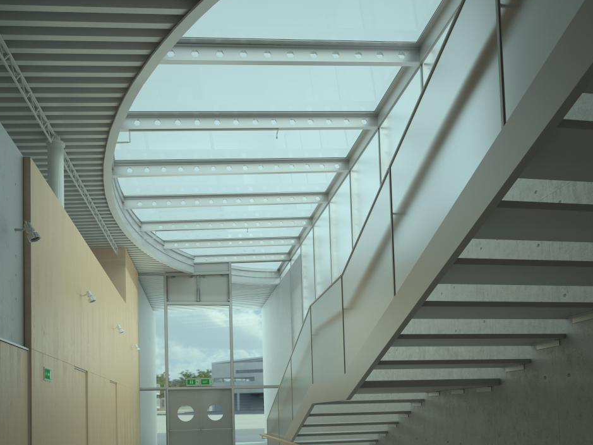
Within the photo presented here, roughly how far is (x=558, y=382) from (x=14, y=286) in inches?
204

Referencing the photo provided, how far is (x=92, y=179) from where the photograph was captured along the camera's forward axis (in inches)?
391

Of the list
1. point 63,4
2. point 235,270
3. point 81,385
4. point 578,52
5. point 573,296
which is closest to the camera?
point 578,52

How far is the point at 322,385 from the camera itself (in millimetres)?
5932

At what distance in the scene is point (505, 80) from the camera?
281 cm

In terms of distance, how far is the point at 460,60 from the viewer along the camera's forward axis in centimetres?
331

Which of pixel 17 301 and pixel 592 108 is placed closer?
pixel 592 108

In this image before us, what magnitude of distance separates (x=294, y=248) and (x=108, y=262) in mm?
5648

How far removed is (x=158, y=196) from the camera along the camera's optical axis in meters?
12.1

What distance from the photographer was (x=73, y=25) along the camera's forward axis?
245 inches

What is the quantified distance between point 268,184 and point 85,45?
232 inches

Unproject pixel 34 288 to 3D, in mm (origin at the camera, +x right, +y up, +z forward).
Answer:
(-2832, -689, 5836)

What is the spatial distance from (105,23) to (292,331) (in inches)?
464

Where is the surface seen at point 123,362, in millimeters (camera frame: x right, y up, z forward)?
(-4085, -3177, 12257)

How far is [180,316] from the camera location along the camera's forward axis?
16420mm

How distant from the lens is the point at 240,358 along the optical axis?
16.3 m

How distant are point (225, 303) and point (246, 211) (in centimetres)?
425

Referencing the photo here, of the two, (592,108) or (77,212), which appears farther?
(77,212)

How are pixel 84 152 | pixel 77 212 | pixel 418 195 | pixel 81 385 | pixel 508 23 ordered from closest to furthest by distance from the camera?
pixel 508 23 → pixel 418 195 → pixel 81 385 → pixel 84 152 → pixel 77 212

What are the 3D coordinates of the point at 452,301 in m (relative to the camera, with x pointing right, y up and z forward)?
(1.08, -0.53, 3.73)

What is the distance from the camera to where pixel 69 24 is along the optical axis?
20.4ft

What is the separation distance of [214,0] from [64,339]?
4.27 meters

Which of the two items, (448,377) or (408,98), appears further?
(408,98)
